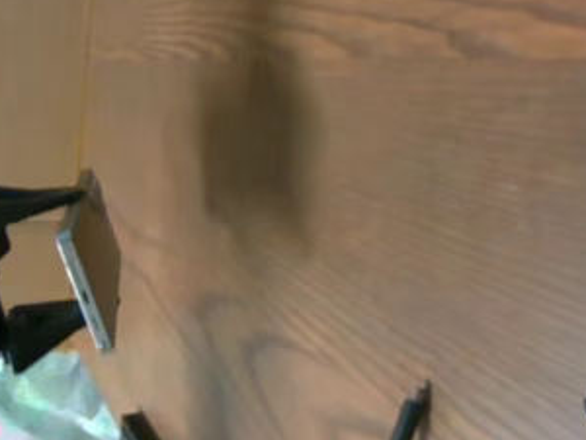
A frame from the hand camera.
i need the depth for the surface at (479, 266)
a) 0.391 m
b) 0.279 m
b
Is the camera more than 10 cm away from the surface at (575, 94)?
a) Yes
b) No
a
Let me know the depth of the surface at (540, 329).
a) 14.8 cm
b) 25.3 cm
b
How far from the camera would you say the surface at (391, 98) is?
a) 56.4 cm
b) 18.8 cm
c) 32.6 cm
c
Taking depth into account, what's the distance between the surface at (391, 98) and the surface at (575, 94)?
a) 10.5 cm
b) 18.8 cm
a
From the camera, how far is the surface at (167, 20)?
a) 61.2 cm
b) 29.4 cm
a
